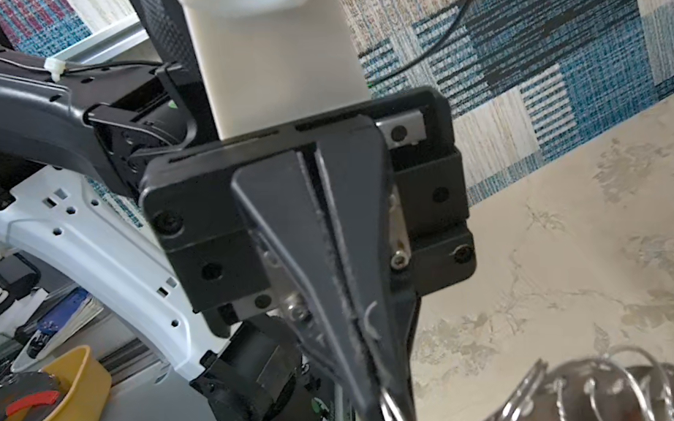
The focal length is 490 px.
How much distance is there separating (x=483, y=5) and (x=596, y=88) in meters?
0.22

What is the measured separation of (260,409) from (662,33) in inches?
28.63

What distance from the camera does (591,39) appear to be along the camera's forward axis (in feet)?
2.20

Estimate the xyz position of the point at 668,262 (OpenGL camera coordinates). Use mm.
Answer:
(327, -48, -427)

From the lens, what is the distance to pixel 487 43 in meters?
0.68

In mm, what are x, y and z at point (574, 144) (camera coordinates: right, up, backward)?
(389, 102, -742)

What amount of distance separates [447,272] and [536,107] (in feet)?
2.03

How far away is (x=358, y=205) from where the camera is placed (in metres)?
0.14

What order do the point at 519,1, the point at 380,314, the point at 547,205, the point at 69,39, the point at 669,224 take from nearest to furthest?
the point at 380,314 < the point at 669,224 < the point at 547,205 < the point at 519,1 < the point at 69,39

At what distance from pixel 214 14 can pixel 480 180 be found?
690 mm

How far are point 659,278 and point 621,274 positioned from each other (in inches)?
1.52

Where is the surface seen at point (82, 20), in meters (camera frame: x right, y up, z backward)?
(-0.289, 0.214, -0.686)

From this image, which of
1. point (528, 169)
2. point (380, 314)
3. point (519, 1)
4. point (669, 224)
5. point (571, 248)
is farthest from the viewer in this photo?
point (528, 169)

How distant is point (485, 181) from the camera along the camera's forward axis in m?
0.77

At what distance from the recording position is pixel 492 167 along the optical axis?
2.487 feet

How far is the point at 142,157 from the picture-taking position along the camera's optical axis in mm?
289

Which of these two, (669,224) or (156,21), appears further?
(669,224)

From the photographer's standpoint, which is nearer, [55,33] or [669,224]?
[669,224]

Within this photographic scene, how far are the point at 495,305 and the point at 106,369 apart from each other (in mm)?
701

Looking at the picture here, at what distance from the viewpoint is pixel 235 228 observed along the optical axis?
163 millimetres

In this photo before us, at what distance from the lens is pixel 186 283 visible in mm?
176

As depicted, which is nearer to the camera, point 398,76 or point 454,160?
point 454,160

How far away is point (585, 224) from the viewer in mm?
537
